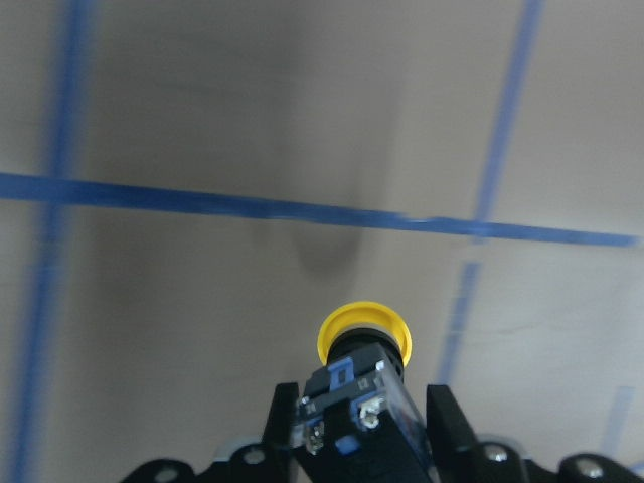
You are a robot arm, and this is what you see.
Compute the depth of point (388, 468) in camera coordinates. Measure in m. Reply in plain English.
In camera coordinates, point (388, 468) has a depth of 0.126 meters.

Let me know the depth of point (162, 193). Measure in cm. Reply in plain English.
From the viewpoint of this photo, point (162, 193) is 21.0 centimeters away.

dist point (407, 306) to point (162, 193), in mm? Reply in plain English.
The vector from point (407, 306) to point (162, 193) has a length of 162 millimeters.

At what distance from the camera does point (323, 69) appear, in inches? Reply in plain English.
In this image, the depth of point (323, 69) is roughly 9.2 inches.

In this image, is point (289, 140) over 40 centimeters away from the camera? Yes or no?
no

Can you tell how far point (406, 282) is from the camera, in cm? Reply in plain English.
The z-distance from the camera to point (406, 282) is 28.9 centimeters.

